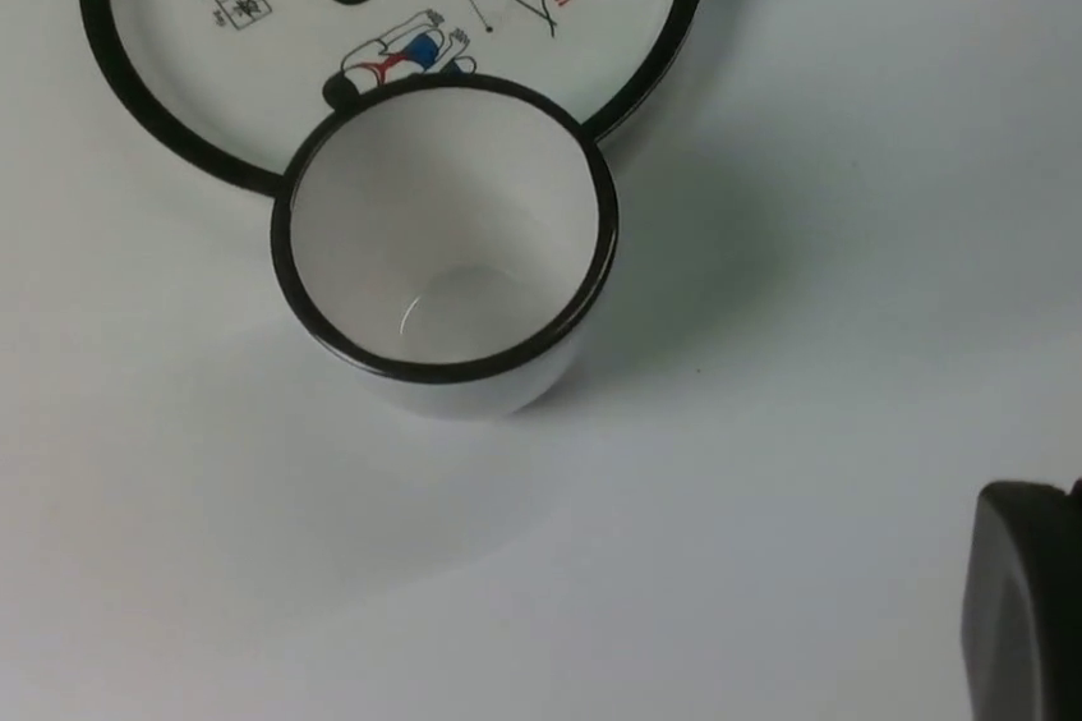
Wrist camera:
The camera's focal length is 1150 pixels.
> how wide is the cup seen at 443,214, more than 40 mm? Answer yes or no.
yes
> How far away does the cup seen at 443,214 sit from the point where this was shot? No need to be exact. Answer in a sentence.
Measured from the camera, the cup seen at 443,214 is 12 in away.
